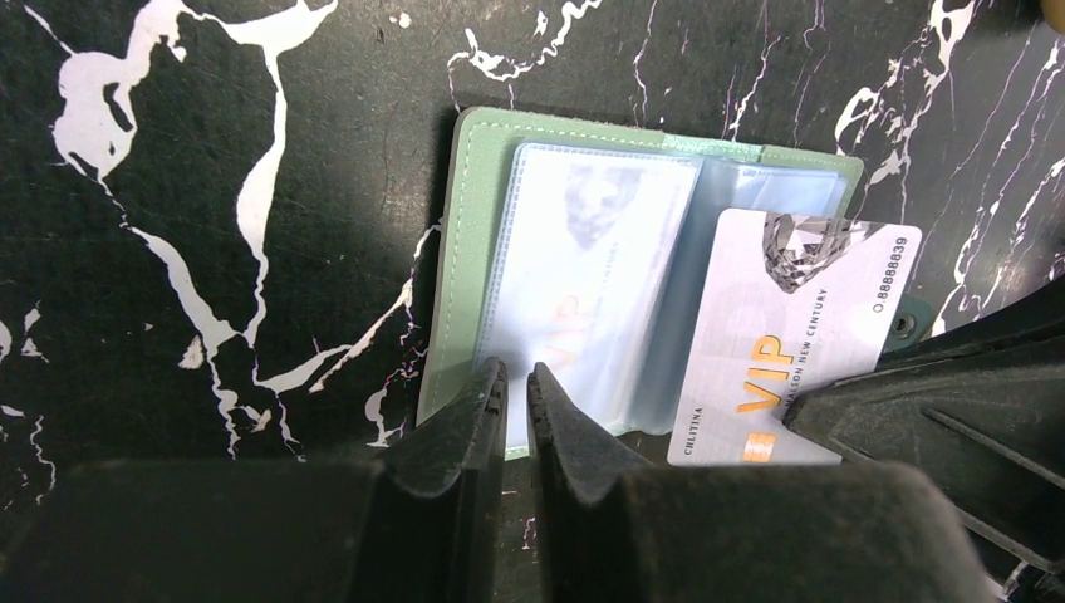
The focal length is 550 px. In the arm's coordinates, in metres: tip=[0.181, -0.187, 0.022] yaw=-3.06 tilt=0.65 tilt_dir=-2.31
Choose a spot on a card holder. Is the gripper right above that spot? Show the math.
Card holder: pixel (459, 251)
Where the gripper would land: (508, 365)
Offset right in the picture ~ -0.012 m
Offset up in the picture ~ 0.035 m
Picture right, in the arm's axes = (cos(yaw), sin(yaw)) = (cos(-3.06), sin(-3.06)) = (-0.997, -0.082)
Picture up, in the arm's axes = (-sin(yaw), cos(yaw)) = (0.082, -0.997)
Move = offset right * picture right + offset up * picture up = -0.012 * (-0.997, -0.082) + 0.035 * (0.082, -0.997) = (0.015, -0.034) m
Target = tip + move = (0.181, -0.187) + (0.015, -0.034) = (0.196, -0.221) m
Length of the move = sqrt(0.015**2 + (-0.034)**2) = 0.037 m
Lined up (within 0.02 m)? 0.037 >= 0.02, so no
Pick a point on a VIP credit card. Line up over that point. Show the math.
VIP credit card: pixel (784, 332)
Where the gripper would land: (508, 365)
Offset right in the picture ~ 0.074 m
Offset up in the picture ~ 0.006 m
Picture right, in the arm's axes = (cos(yaw), sin(yaw)) = (cos(-3.06), sin(-3.06)) = (-0.997, -0.082)
Picture up, in the arm's axes = (-sin(yaw), cos(yaw)) = (0.082, -0.997)
Move = offset right * picture right + offset up * picture up = 0.074 * (-0.997, -0.082) + 0.006 * (0.082, -0.997) = (-0.073, -0.012) m
Target = tip + move = (0.181, -0.187) + (-0.073, -0.012) = (0.108, -0.199) m
Length of the move = sqrt((-0.073)**2 + (-0.012)**2) = 0.074 m
Lined up before moving (within 0.02 m)? 0.074 >= 0.02, so no
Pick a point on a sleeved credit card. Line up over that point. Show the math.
Sleeved credit card: pixel (570, 278)
Where the gripper would land: (508, 365)
Offset right in the picture ~ 0.018 m
Offset up in the picture ~ 0.024 m
Picture right, in the arm's axes = (cos(yaw), sin(yaw)) = (cos(-3.06), sin(-3.06)) = (-0.997, -0.082)
Picture up, in the arm's axes = (-sin(yaw), cos(yaw)) = (0.082, -0.997)
Move = offset right * picture right + offset up * picture up = 0.018 * (-0.997, -0.082) + 0.024 * (0.082, -0.997) = (-0.016, -0.025) m
Target = tip + move = (0.181, -0.187) + (-0.016, -0.025) = (0.165, -0.212) m
Length of the move = sqrt((-0.016)**2 + (-0.025)**2) = 0.030 m
Lined up before moving (within 0.02 m)? 0.030 >= 0.02, so no
